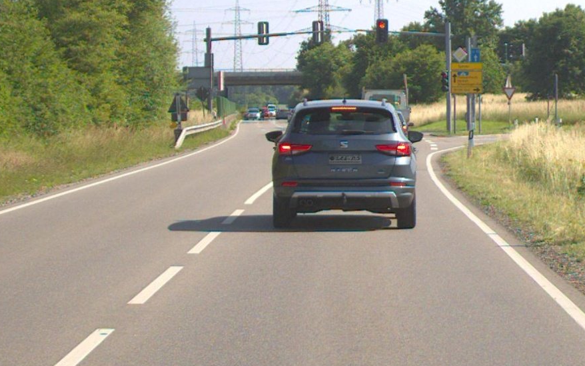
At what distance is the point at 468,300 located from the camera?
1778 cm

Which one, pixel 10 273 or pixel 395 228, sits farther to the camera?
pixel 395 228

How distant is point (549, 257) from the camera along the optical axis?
22874 mm

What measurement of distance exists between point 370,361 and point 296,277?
251 inches

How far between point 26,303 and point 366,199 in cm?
1026

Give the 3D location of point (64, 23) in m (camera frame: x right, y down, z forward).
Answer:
(-6.63, -4.61, 66.63)

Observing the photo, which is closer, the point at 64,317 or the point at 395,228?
the point at 64,317

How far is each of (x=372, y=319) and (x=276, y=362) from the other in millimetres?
2647

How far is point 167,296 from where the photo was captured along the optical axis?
59.5 feet

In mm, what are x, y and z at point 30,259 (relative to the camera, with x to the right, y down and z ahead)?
(-2545, 732, 22381)

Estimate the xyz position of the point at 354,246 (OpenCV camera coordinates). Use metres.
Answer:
(0.66, 0.68, 24.50)

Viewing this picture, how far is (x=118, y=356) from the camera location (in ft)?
45.4

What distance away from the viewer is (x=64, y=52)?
2573 inches

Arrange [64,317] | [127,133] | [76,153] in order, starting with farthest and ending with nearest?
[127,133] → [76,153] → [64,317]

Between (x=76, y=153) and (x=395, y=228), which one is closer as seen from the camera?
(x=395, y=228)

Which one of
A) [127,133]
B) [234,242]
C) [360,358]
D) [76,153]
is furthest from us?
[127,133]

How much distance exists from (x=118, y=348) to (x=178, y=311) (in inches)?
101

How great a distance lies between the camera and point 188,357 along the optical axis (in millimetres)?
13820

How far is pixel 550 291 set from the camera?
1875cm

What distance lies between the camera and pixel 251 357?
13.9m

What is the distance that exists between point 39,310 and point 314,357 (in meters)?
3.61

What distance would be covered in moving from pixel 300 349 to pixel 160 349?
0.88 m

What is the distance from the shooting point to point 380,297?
712 inches
